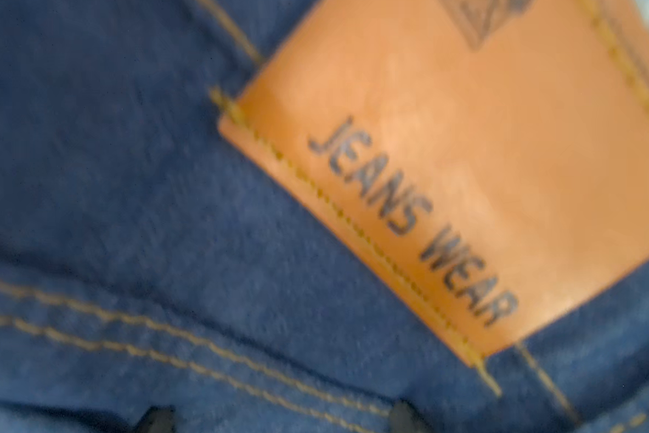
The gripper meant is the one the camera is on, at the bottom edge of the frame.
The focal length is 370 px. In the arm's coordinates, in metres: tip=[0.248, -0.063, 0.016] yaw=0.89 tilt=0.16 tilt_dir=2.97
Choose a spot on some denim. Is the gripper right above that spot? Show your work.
Denim: pixel (28, 262)
Where the gripper would land: (273, 425)
Gap right in the image ≈ -0.051 m
Gap up in the image ≈ 0.045 m
Image right, in the arm's axes = (cos(yaw), sin(yaw)) = (cos(0.89), sin(0.89)) = (0.629, 0.777)
Image up, in the arm's axes = (-sin(yaw), cos(yaw)) = (-0.777, 0.629)
Move = gap right × image right + gap up × image up = -0.051 × (0.629, 0.777) + 0.045 × (-0.777, 0.629) = (-0.067, -0.011) m
Goal = tip + move = (0.248, -0.063) + (-0.067, -0.011) = (0.181, -0.074) m
Distance to move = √((-0.067)² + (-0.011)²) = 0.068 m
Lined up (within 0.02 m)? 0.068 ≥ 0.02, so no
